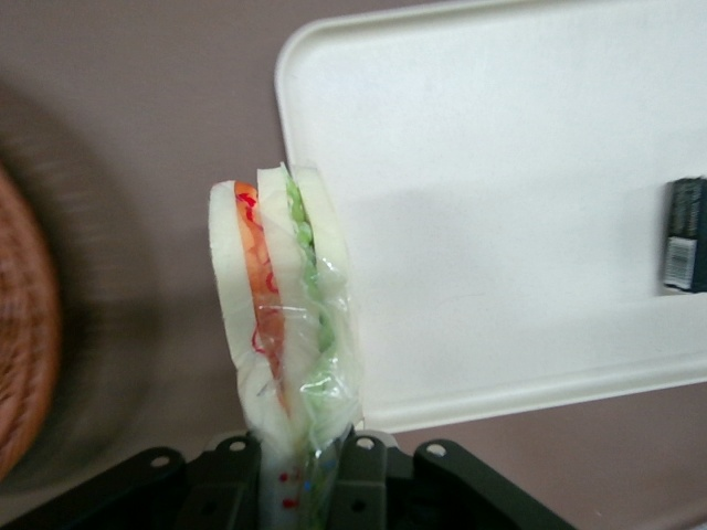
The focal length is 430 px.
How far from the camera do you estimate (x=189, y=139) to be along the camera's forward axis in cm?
26.6

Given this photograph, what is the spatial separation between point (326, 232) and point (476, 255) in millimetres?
161

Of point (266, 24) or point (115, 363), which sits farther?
point (115, 363)

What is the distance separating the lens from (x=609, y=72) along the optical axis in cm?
26.7

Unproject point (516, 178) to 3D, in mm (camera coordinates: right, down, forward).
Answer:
(104, -60, 277)

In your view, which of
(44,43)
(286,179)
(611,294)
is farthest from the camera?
(611,294)

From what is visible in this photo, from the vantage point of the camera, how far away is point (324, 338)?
13.8 centimetres

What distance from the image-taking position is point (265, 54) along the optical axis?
0.259 m

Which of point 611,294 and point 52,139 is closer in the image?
point 52,139

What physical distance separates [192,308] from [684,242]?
0.323m

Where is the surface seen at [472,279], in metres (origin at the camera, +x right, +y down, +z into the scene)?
(0.078, 0.006, 0.288)

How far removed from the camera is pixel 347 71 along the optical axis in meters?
0.260

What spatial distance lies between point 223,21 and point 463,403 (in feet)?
0.965

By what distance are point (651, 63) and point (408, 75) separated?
0.154m

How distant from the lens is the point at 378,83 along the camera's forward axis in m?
0.262

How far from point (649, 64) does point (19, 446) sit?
0.436 m

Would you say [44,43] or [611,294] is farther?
[611,294]

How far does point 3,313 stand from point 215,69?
0.181m

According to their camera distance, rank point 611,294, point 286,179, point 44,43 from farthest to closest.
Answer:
point 611,294 > point 44,43 > point 286,179

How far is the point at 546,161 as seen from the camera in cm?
27.6

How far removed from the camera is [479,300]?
291 mm

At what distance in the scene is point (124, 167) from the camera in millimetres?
266

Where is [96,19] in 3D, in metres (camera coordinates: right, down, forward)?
(-0.153, -0.148, 0.251)
